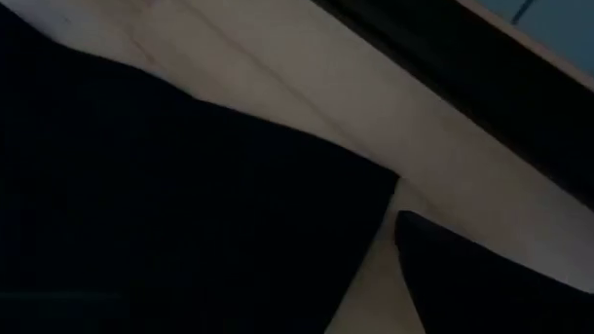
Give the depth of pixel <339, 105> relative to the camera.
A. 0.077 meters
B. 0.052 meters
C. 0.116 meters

C

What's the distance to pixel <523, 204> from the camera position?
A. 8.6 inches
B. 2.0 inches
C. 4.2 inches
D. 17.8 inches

C

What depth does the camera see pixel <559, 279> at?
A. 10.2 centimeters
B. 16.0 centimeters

A

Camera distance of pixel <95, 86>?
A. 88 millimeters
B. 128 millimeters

B

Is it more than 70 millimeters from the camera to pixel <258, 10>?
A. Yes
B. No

A

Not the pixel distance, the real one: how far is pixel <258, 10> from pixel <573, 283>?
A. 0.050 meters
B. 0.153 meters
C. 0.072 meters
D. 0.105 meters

B

